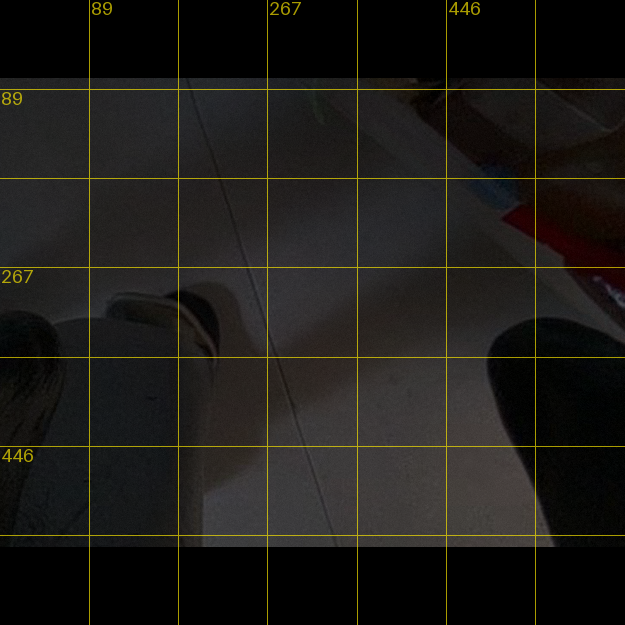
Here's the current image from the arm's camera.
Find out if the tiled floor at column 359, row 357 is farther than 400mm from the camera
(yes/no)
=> yes
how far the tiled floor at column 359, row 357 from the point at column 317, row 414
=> 64mm
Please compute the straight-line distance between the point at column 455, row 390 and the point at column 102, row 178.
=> 375mm
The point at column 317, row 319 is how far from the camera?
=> 639mm
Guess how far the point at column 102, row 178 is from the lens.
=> 604mm
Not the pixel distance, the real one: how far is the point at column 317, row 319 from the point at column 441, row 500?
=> 200mm
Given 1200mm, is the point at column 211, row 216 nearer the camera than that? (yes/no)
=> yes
